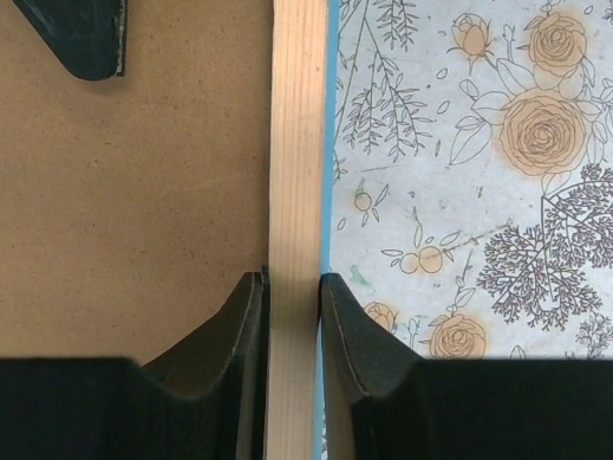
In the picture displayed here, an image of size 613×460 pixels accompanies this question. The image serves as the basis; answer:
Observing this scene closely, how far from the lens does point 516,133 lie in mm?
234

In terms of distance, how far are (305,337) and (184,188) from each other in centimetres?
5.7

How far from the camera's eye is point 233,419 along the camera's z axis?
0.06 meters

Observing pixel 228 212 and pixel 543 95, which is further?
pixel 543 95

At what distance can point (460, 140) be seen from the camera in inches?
9.29

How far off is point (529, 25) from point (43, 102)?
8.13 inches

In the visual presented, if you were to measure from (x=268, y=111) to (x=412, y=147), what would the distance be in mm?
115

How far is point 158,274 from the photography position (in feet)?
0.52

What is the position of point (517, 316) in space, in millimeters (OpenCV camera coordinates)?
(100, 41, 242)

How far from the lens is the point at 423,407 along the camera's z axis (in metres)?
0.03

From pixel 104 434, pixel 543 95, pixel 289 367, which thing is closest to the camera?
pixel 104 434

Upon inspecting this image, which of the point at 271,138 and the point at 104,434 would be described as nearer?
the point at 104,434

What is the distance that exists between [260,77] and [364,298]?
137mm

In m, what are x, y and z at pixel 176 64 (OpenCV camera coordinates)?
(-0.036, -0.045, 0.138)

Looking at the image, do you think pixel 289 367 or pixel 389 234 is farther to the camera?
pixel 389 234

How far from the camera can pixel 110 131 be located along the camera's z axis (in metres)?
0.14

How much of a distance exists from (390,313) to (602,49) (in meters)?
0.16

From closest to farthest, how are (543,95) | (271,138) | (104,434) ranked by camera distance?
1. (104,434)
2. (271,138)
3. (543,95)

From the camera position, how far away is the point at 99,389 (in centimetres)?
3.3

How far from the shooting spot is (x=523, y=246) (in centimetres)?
23.9

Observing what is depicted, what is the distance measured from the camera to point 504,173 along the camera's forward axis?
0.775ft

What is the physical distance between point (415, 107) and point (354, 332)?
166 mm

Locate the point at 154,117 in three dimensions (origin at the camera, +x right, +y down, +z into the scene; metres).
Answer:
(-0.043, -0.032, 0.142)
